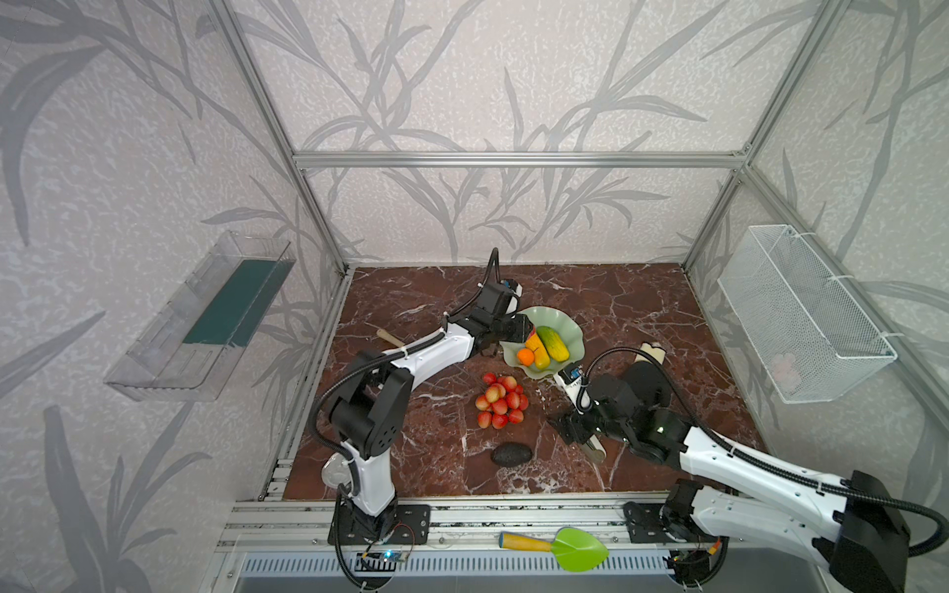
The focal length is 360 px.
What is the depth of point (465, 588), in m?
0.692
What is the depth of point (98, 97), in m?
0.516
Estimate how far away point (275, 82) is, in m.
0.826
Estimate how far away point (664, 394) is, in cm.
93.6
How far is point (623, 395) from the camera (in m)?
0.598
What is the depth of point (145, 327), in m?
0.585
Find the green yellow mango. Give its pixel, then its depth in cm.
(557, 349), 97.8 cm
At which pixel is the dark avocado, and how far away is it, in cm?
(507, 454), 80.1 cm
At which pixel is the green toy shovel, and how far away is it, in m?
(575, 549), 0.725 m
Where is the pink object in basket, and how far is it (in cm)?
(785, 371), 74.8 cm
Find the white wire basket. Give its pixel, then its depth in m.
(799, 351), 0.793 m
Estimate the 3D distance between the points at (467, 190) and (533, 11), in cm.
45.1
